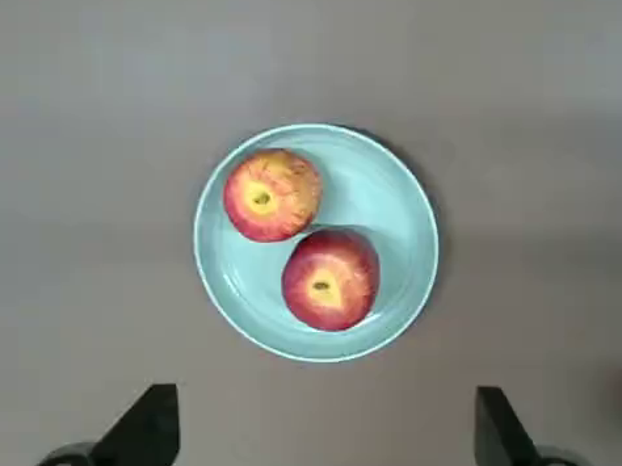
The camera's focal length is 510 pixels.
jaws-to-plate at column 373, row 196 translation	2 centimetres right, 4 centimetres up and 26 centimetres forward
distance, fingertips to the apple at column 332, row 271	21 centimetres
